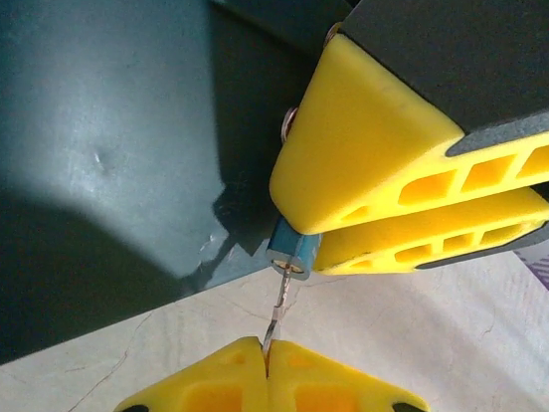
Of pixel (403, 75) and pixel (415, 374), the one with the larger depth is pixel (415, 374).
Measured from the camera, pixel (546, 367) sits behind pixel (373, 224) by 27.4 cm.
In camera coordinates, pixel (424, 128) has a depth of 6.4 cm.
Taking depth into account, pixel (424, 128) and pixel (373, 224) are 3.2 cm apart.
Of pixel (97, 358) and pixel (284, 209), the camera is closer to pixel (284, 209).
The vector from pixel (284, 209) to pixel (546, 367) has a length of 40.7 cm.
